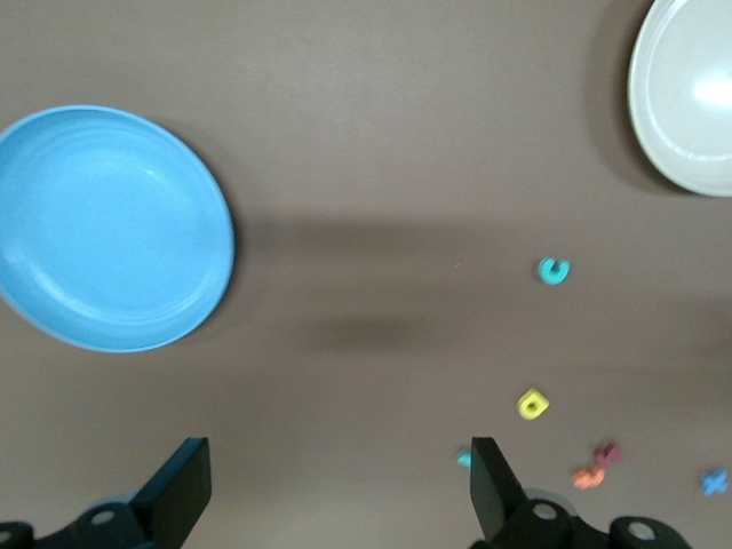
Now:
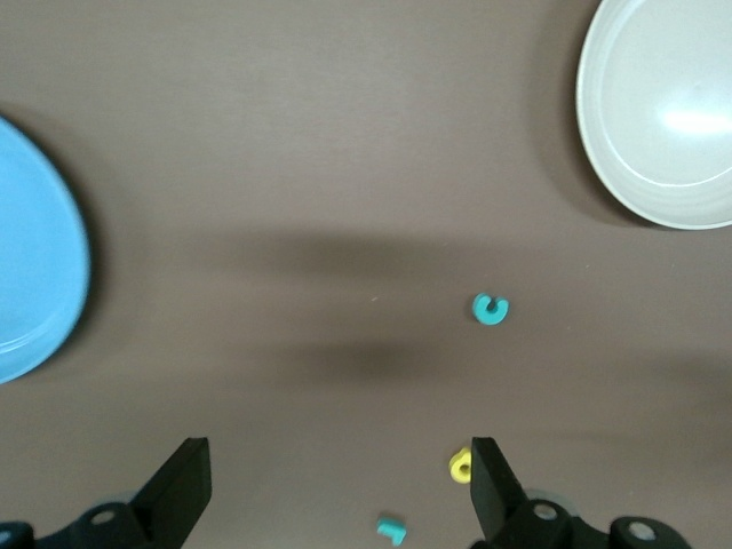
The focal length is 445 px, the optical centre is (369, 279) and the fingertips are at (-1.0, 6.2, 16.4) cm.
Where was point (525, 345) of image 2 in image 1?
[583, 300]
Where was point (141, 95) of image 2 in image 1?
[268, 105]
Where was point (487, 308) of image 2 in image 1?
[551, 269]
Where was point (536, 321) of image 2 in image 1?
[592, 279]
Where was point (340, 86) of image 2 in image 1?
[428, 89]
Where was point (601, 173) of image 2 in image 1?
[647, 151]
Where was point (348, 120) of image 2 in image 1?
[435, 117]
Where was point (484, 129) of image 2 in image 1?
[548, 119]
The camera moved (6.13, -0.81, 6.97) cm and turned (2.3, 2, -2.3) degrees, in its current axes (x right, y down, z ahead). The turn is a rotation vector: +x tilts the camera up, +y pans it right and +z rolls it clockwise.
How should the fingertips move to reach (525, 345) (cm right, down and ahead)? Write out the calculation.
Match in image 1: (583, 300)
Lens distortion: small
Without the rotation = (583, 300) rotated by (-2.3, -2, 2.3) degrees = (563, 326)
Parallax in x = 563 - 525 = 38 px
Pixels from centre = 563 - 369 = 194 px
Depth = (focal length * move right - pixels from centre * move ahead) / parallax = (445 * 6.13 - 194 * 6.97) / 38 = (2727.85 - 1352.18) / 38 = 1375.67 / 38 = 36.2 cm
Right of the camera = (x - centre x) * depth / focal length = (525 - 369) * 36.2 / 445 = 12.7 cm
Down from the camera = (y - centre y) * depth / focal length = (345 - 279) * 36.2 / 445 = 5.4 cm
Offset = (right, down, depth) - fingertips = (12.7, 5.4, 36.2) - (-1.0, 6.2, 16.4) = (13.7, -0.8, 19.8) cm
Between the fingers? no
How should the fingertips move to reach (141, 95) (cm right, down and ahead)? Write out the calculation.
Match in image 1: (268, 105)
Lens distortion: small
Without the rotation = (268, 105) rotated by (-2.3, -2, 2.3) degrees = (260, 120)
Parallax in x = 260 - 141 = 119 px
Pixels from centre = 260 - 369 = -109 px
Depth = (focal length * move right - pixels from centre * move ahead) / parallax = (445 * 6.13 - (-109) * 6.97) / 119 = (2727.85 - (-759.73)) / 119 = 3487.58 / 119 = 29.3 cm
Right of the camera ≈ -15.2 cm
Down from the camera ≈ -12.3 cm
Offset = (right, down, depth) - fingertips = (-15.2, -12.3, 29.3) - (-1.0, 6.2, 16.4) = (-14.2, -18.5, 12.9) cm
Between the fingers? no
